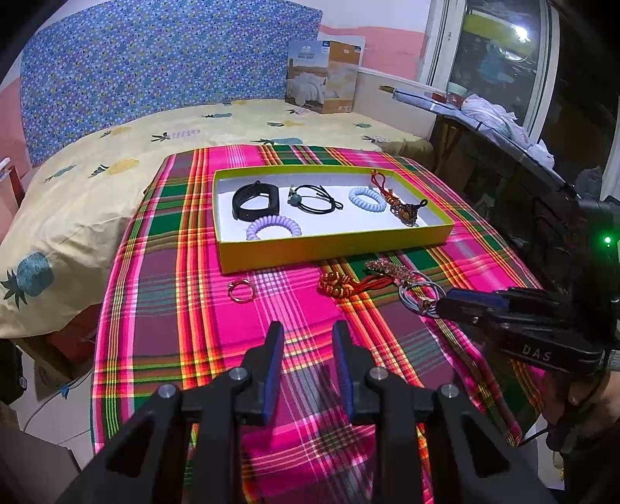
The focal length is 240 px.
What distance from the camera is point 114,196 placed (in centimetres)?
37.9

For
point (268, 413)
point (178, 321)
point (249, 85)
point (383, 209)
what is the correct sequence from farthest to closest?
1. point (249, 85)
2. point (383, 209)
3. point (178, 321)
4. point (268, 413)

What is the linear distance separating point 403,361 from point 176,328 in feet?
0.56

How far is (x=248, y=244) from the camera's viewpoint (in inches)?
7.04

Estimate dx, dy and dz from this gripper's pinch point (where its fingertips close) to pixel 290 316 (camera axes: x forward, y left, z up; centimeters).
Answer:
(4.6, 1.2, -0.3)

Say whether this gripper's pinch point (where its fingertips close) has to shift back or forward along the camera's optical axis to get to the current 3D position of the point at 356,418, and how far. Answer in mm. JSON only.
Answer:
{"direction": "back", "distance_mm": 65}

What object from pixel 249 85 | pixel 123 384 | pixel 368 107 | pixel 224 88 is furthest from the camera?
pixel 368 107

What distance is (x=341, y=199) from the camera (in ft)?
1.02

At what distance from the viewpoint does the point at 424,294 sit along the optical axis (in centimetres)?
21.4

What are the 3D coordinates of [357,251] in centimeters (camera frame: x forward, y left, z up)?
(23.0, -5.0, 1.4)

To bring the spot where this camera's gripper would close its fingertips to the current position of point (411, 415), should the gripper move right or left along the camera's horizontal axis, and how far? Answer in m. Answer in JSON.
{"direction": "right", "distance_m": 0.032}

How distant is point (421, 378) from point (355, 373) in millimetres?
106

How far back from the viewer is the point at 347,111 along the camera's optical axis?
4.497 ft

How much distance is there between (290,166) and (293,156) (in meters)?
0.13

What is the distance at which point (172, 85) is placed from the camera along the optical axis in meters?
0.86

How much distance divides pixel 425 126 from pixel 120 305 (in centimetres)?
154.0

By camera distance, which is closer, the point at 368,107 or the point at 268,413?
the point at 268,413

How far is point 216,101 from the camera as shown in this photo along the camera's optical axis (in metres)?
1.12

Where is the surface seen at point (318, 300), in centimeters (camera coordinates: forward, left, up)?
(19.1, -1.0, -2.7)

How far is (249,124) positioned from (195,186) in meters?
0.75

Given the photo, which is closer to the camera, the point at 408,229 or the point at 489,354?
the point at 489,354

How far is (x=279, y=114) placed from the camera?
3.585 ft

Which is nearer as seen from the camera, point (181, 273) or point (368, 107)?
point (181, 273)

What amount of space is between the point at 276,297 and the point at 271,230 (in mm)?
81

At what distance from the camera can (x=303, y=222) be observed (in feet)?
0.85

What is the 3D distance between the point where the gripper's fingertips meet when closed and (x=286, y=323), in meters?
0.04

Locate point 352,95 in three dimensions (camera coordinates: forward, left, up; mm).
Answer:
(1297, -311, 1166)
